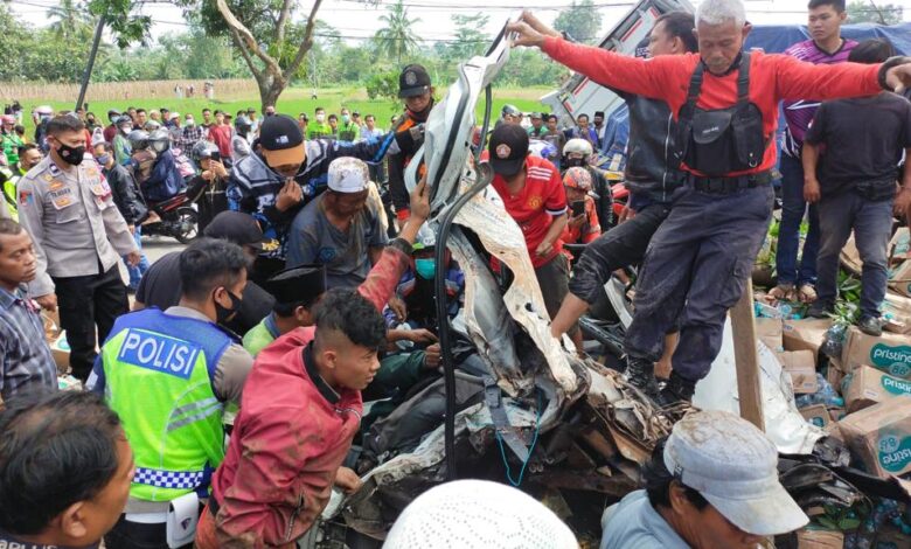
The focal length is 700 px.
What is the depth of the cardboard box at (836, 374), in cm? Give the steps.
Edges: (829, 359), (841, 393)
Real span ≈ 22.9 cm
Span in the image = √((841 - 829)² + (393 - 359)²) = 36 px
Distance = focal length · real span / span in the image = 700 · 22.9 / 36 = 445.3 cm
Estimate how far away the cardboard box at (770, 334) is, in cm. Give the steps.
Edges: (776, 317), (776, 351)
Real span ≈ 21.9 cm
Span in the image = 351 - 317 = 34 px
Distance = focal length · real span / span in the image = 700 · 21.9 / 34 = 450.9 cm
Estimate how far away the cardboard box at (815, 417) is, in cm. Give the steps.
Edges: (802, 416), (831, 416)
Real span ≈ 16.2 cm
Span in the image = 831 - 802 = 29 px
Distance = focal length · real span / span in the image = 700 · 16.2 / 29 = 391.0 cm
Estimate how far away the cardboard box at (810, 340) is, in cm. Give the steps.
Edges: (783, 322), (832, 322)
Real span ≈ 32.6 cm
Span in the image = 832 - 783 = 49 px
Distance = focal length · real span / span in the image = 700 · 32.6 / 49 = 465.7 cm
